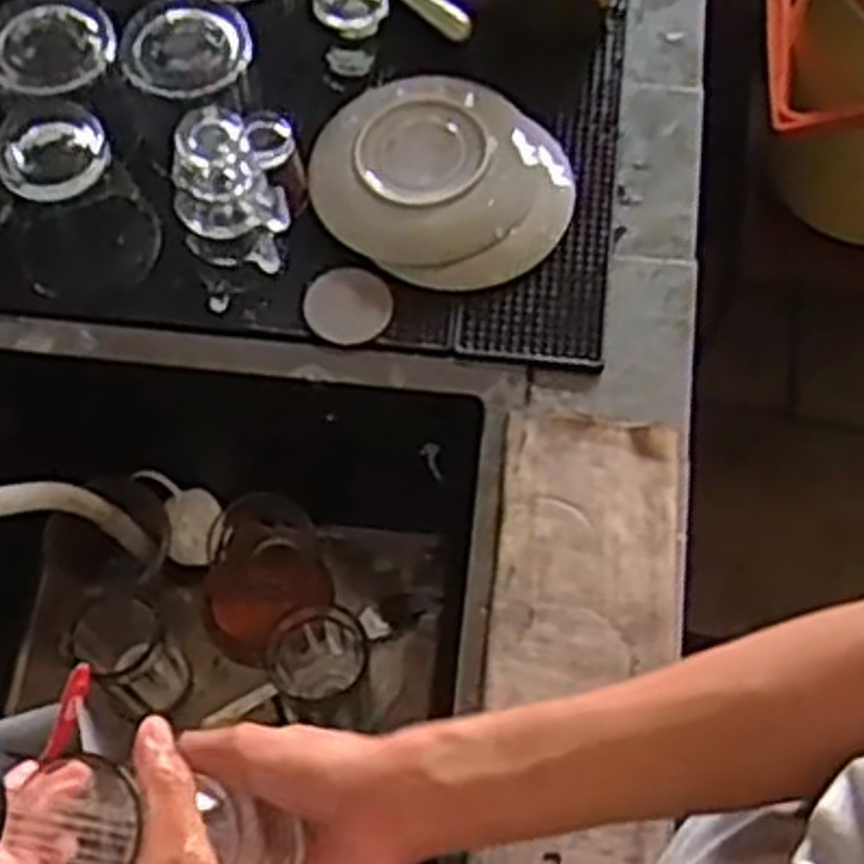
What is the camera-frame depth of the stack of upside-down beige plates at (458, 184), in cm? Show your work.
Edges: (306, 182), (575, 182)
Physical size across the line of sight ≈ 18.2 cm
Apparent size = 575 − 306 = 269 px
Focal length ≈ 1230 px
Distance = focal length × physical size / apparent size = 1230 × 18.2 / 269 = 83.2 cm
